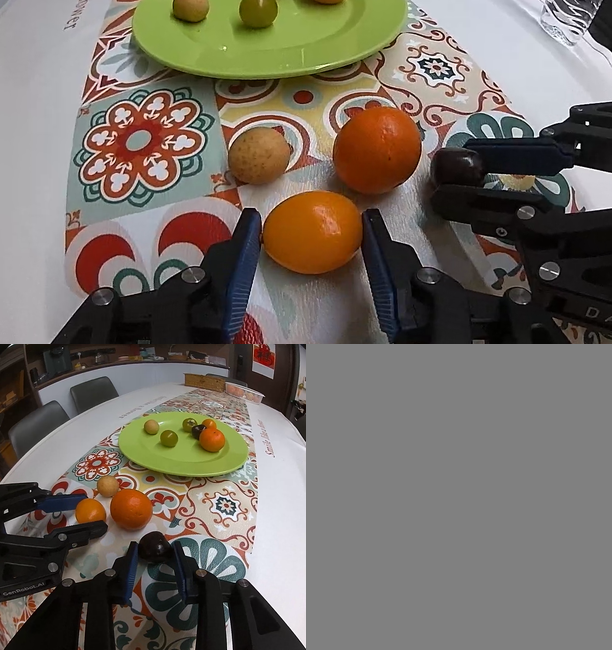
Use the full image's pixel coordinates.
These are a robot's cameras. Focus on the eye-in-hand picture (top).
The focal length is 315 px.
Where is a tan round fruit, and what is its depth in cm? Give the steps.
Pixel: (259, 157)
Edge pixels: (227, 155), (292, 155)
Apparent size = 292 - 227 = 65 px
Physical size ≈ 2.9 cm
Depth = focal length · physical size / apparent size = 315 · 2.9 / 65 = 14.1 cm
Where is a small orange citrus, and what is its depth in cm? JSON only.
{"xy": [311, 231], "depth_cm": 10.6}
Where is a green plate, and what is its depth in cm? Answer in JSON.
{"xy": [262, 50], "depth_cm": 19.9}
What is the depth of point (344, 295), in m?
0.116
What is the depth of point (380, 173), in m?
0.123
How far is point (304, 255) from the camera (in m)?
0.105
